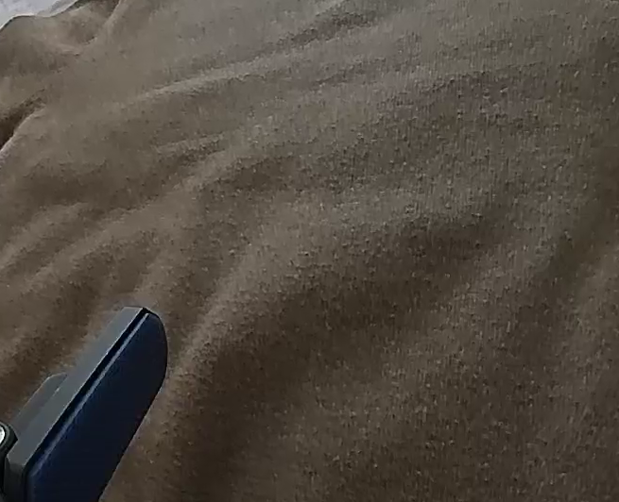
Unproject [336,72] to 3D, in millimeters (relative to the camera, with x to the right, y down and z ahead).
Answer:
(13, -92, 289)

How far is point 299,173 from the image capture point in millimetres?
258

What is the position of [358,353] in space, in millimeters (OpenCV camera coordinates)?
(17, 38, 210)

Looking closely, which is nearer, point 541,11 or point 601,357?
point 601,357

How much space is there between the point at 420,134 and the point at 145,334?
0.545 feet

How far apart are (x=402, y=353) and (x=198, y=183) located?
0.431 ft

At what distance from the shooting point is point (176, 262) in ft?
0.827

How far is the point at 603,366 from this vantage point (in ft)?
0.557

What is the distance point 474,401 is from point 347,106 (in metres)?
0.151

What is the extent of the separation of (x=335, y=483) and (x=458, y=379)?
0.056 m

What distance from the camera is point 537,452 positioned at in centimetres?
17.0

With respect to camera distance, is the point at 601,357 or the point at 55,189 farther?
the point at 55,189

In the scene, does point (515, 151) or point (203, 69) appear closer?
point (515, 151)

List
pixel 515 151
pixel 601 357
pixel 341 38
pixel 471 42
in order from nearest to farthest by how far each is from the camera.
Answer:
pixel 601 357
pixel 515 151
pixel 471 42
pixel 341 38

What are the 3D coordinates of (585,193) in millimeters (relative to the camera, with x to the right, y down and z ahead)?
(104, -20, 202)

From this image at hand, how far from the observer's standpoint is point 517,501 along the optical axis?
166mm

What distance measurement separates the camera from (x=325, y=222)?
0.773ft

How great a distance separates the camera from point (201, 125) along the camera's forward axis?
301mm

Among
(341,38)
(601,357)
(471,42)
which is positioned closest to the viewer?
(601,357)

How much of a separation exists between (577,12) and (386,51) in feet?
0.329

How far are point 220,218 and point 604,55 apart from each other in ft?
0.622

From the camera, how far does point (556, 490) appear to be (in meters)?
0.162

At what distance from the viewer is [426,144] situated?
240 mm
